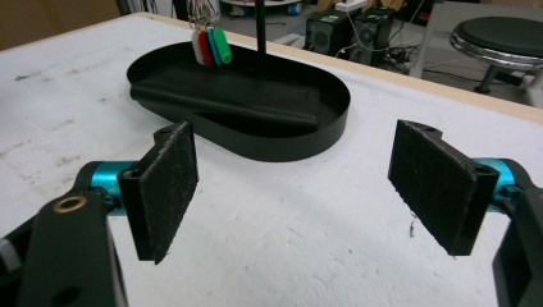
Query: Length of the straight line joining the surface at 343,287 and the surface at 523,192?
a) 132 mm
b) 93 mm
Result: a) 132 mm
Query: Give me the depth of the surface at 256,212.
a) 432 mm
b) 221 mm
Result: b) 221 mm
Query: How much further away from here is the surface at 269,68 than the surface at 343,287?
a) 203 mm
b) 395 mm
Result: a) 203 mm
Query: Okay, the surface at 44,138 versus the surface at 366,22: which one's closer to the camera?
a) the surface at 44,138
b) the surface at 366,22
Result: a) the surface at 44,138
